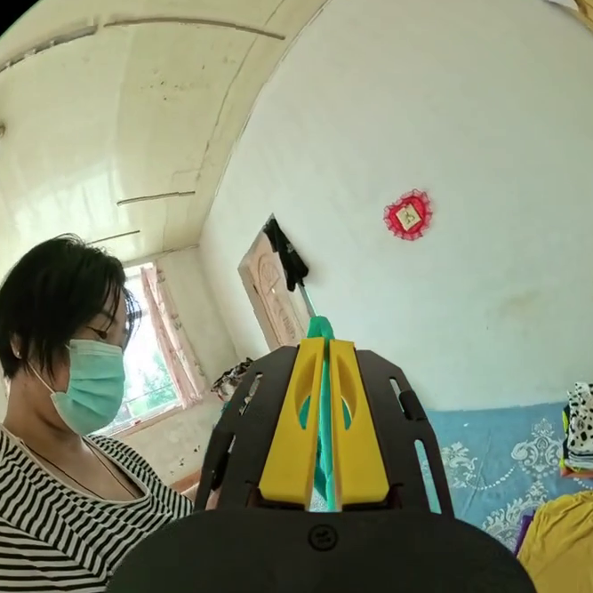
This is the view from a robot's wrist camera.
depth order the surface at (x=479, y=455) vs the surface at (x=236, y=204) - farther	the surface at (x=236, y=204)
3D distance between the surface at (x=200, y=338) and the surface at (x=247, y=332)	1.28 m
the surface at (x=247, y=332) depth	4.60 m
the surface at (x=329, y=192) ↔ the surface at (x=324, y=307) distance	1.21 m
